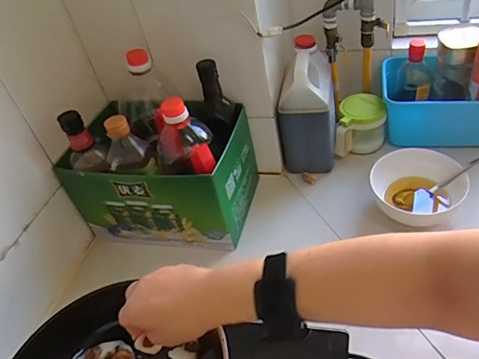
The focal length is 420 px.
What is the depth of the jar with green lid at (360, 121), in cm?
83.8
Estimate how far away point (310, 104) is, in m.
0.76
